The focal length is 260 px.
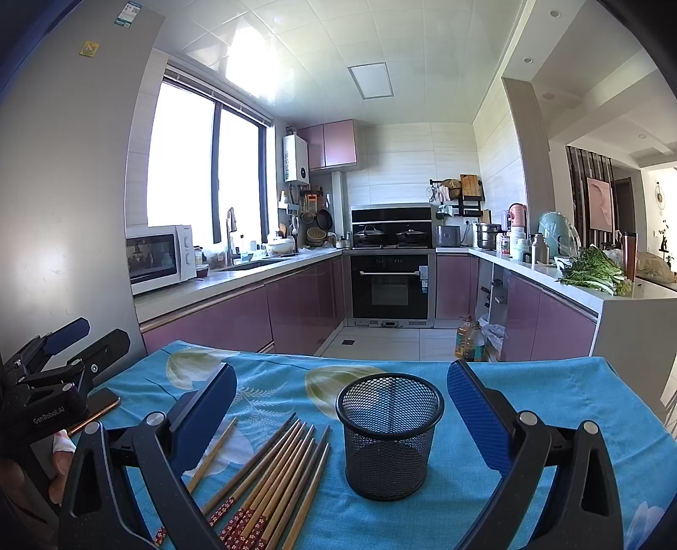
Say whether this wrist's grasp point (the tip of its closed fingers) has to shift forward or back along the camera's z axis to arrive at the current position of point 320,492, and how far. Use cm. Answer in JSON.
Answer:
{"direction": "forward", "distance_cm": 6.6}

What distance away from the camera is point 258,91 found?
5.386 ft

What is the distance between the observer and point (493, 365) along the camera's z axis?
14.16 inches

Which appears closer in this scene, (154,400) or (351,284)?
(154,400)

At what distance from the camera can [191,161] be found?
1.43m

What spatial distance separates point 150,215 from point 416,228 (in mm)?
2374

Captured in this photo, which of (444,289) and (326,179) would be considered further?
(326,179)

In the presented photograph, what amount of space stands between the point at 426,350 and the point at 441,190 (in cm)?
172.8

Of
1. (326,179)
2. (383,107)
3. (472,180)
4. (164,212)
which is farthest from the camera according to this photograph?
(326,179)

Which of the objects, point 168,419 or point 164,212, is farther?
point 164,212

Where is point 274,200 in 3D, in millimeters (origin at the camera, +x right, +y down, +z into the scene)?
(-641, -905, 2376)

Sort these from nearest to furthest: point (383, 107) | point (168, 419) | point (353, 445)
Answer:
point (168, 419) → point (353, 445) → point (383, 107)

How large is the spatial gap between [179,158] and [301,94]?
49.07 inches

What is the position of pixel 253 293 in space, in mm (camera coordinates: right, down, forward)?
(-400, 2, 1154)

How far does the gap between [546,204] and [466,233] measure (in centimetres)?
126.4

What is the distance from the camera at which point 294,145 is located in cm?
236.5

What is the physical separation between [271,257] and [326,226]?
1.05 meters

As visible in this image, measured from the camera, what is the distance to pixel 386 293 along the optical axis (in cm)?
250.1

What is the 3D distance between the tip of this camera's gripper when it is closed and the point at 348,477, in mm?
164

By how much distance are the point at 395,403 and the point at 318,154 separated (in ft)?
9.60

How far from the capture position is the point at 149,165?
108.3 cm

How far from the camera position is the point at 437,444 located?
239 mm

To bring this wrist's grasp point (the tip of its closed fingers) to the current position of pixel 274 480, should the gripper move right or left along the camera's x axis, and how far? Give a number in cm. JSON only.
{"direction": "left", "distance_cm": 6.6}

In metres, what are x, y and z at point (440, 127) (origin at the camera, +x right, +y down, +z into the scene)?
(1.161, -1.915, 2.403)

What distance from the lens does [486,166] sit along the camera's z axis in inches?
84.83

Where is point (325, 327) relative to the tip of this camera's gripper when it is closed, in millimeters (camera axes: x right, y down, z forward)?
(-121, 251, 2037)

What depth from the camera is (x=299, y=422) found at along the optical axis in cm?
30.2
